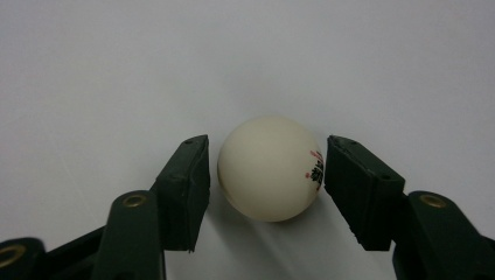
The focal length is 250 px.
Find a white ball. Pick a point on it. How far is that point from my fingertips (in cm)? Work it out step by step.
Where the fingertips would meet: at (267, 154), depth ≈ 11.2 cm
White ball: at (270, 159), depth ≈ 7.9 cm
Ahead = object depth − fingertip depth = 7.9 − 11.2 = -3.3 cm
Right of the fingertips ≈ -0.2 cm
Down from the fingertips ≈ 0.0 cm
Total distance = √(ahead² + right² + down²) = √((-3.3)² + (-0.2)² + 0.0²) = 3.3 cm
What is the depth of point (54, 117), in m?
0.119
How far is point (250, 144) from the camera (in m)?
0.082
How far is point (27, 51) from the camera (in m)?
0.132
